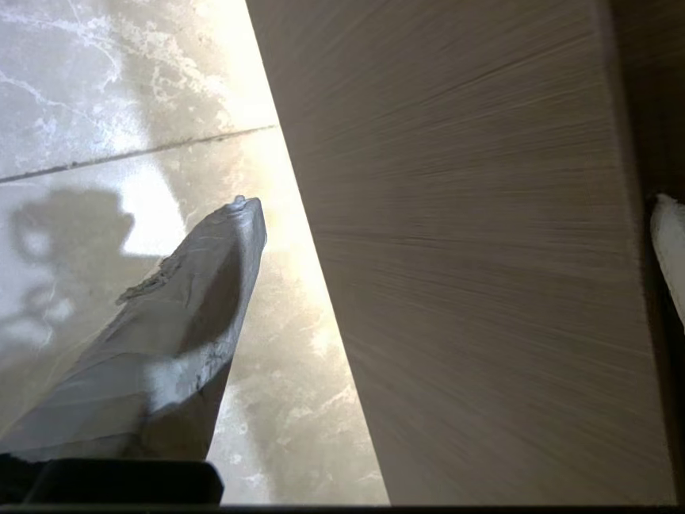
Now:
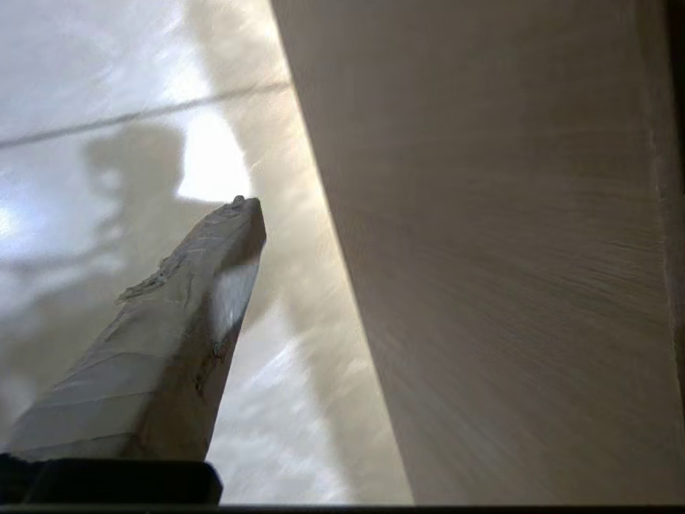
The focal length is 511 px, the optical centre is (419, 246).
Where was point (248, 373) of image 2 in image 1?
hidden
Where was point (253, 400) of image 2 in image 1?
hidden
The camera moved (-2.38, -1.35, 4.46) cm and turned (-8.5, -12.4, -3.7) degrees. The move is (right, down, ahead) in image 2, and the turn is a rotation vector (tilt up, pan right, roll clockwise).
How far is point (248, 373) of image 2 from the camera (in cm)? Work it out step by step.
Same point in image 1: hidden, so can't triangulate
Depth ≈ 50.3 cm
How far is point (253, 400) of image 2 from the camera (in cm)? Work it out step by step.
Same point in image 1: hidden, so can't triangulate
Depth ≈ 50.8 cm
